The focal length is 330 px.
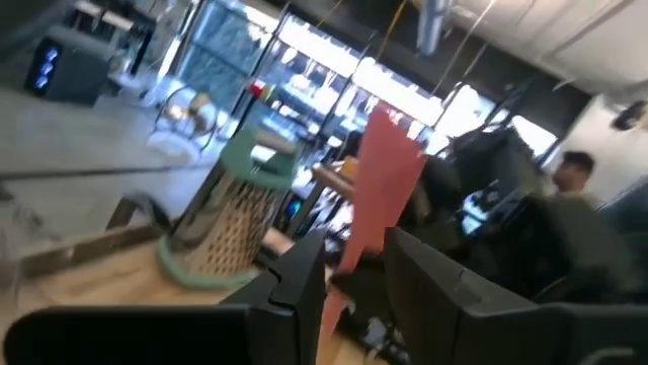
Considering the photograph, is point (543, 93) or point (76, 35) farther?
point (543, 93)

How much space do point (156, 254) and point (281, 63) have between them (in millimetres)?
4255

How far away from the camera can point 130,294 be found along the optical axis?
1.376ft

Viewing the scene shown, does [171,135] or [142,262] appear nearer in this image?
[142,262]

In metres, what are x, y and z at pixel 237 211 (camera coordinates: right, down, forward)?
(-0.128, 0.037, 0.474)

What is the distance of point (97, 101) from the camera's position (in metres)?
3.225

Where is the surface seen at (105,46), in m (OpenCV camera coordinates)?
(-2.009, -1.270, 2.955)

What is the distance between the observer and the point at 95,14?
283.4 cm

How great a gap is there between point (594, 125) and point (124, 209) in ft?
15.279

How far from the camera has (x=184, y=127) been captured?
11.845 feet

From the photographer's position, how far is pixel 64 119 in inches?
101.41

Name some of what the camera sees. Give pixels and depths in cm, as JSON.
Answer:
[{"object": "table", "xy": [111, 275], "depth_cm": 43.2}, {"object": "orange-red spatula", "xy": [385, 193], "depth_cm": 13.4}, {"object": "flat blade", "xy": [394, 163], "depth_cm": 12.8}]

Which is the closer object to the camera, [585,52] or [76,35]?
[76,35]

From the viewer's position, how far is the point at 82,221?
1.708 metres

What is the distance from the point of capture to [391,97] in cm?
412.4

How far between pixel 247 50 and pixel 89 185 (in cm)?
311.6

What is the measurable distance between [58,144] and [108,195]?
2.035ft

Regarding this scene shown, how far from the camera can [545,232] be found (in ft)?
0.556
